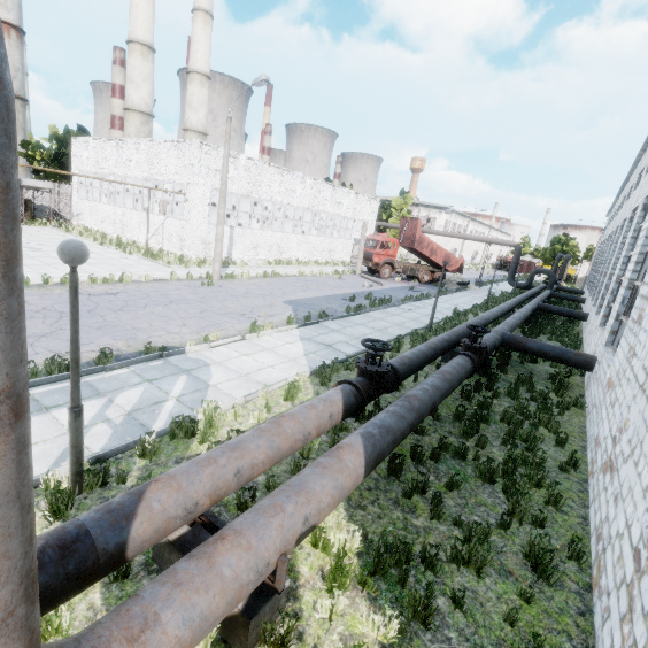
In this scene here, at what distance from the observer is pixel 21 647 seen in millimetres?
1705

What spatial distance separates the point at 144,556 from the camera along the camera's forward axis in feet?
14.4

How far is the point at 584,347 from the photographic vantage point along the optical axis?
1879cm

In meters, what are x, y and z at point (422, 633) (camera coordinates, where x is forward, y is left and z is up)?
(4.06, -1.07, -3.38)

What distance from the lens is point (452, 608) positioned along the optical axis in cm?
439

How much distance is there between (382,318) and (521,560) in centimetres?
1356

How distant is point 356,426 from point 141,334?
725cm

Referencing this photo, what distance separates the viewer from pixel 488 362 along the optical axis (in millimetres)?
12333

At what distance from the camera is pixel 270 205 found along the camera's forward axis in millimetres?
54859

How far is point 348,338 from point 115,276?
40.0ft

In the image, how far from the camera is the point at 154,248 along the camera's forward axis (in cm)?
2805

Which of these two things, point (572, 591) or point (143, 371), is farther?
point (143, 371)

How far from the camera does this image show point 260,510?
3673mm

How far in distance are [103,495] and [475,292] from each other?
35.4 m

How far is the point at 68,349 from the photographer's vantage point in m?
9.31

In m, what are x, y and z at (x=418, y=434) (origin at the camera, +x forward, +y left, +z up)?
(8.07, -2.07, -2.42)

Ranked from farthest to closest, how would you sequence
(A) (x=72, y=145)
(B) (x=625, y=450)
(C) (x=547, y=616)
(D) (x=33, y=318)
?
(A) (x=72, y=145)
(D) (x=33, y=318)
(B) (x=625, y=450)
(C) (x=547, y=616)

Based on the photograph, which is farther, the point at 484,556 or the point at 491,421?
the point at 491,421

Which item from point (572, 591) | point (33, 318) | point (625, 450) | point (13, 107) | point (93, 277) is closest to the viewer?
point (13, 107)

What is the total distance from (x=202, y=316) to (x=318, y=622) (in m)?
11.5

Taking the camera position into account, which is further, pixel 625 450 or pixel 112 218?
pixel 112 218

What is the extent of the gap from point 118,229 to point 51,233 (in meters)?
4.67

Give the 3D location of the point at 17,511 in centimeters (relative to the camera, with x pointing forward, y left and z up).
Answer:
(154, 128, -78)
